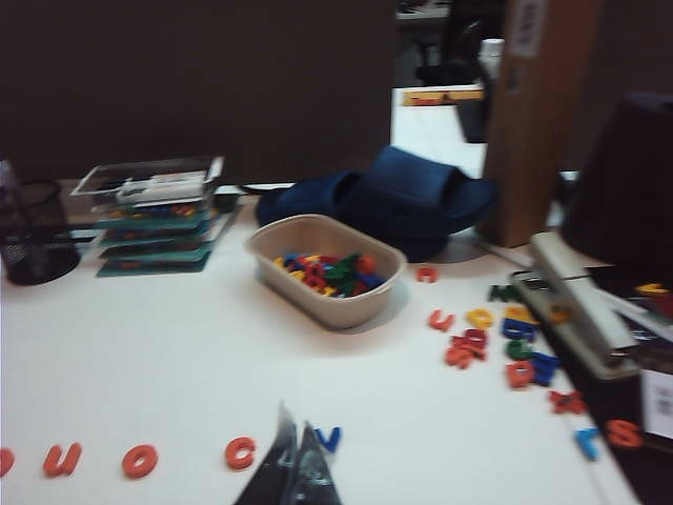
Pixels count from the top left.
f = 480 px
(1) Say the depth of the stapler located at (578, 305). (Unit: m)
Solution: 0.430
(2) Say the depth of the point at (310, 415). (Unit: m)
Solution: 0.391
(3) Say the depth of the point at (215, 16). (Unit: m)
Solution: 0.630
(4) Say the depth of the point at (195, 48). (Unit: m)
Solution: 0.650
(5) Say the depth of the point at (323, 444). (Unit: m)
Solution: 0.362
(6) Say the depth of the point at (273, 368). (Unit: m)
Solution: 0.437
